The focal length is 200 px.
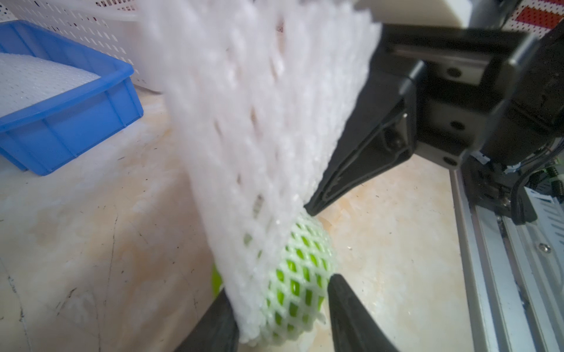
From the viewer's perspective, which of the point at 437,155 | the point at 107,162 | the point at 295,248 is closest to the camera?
the point at 295,248

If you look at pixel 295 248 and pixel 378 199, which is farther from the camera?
pixel 378 199

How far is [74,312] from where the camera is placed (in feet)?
0.446

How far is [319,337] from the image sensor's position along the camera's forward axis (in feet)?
0.475

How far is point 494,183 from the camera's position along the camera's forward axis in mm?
254

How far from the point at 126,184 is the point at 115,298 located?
100 mm

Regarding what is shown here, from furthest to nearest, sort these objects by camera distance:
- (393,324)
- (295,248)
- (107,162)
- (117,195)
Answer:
(107,162)
(117,195)
(393,324)
(295,248)

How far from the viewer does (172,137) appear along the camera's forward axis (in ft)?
0.813

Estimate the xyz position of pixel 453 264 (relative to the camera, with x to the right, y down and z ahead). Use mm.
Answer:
(167, 84, 197)

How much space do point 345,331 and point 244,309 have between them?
38mm

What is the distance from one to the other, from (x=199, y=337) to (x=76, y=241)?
17.8 centimetres

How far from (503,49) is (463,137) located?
40mm

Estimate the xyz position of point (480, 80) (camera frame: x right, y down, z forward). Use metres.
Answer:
(0.083, -0.037, 0.084)

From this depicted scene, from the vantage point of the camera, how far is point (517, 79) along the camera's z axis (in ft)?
0.253

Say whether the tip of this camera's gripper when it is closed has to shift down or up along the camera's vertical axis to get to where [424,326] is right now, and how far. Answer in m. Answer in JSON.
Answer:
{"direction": "down", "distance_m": 0.065}

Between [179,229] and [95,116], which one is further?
[95,116]

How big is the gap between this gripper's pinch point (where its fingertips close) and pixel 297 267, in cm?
1.6

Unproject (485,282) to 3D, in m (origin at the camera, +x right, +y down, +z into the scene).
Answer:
(0.190, 0.097, 0.188)

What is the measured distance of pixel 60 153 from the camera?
19.7 cm

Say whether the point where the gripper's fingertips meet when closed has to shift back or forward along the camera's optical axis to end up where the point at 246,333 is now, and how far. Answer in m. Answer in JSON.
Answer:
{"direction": "back", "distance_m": 0.020}

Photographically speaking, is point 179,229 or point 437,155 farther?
point 179,229

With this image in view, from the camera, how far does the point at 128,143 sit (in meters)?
0.233

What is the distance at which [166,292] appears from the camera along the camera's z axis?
149mm

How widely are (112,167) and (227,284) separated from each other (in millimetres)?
221

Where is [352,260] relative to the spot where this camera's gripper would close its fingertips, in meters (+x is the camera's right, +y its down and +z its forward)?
(0.062, 0.025, 0.088)

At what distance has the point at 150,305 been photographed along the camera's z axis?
14.4 cm
